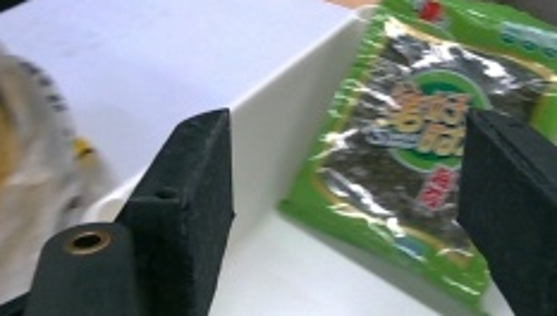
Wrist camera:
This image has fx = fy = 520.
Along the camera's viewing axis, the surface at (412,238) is 22.9 cm out.
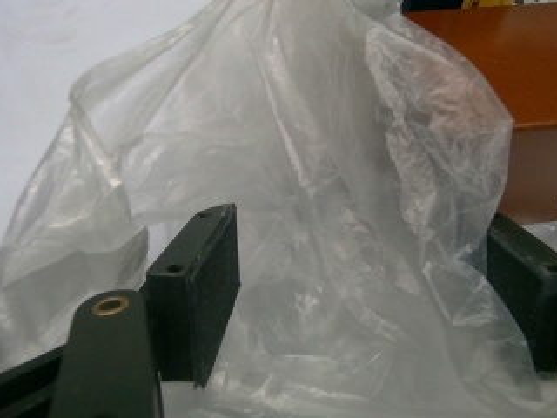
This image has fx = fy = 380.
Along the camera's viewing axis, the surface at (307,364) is 8.7 cm out.
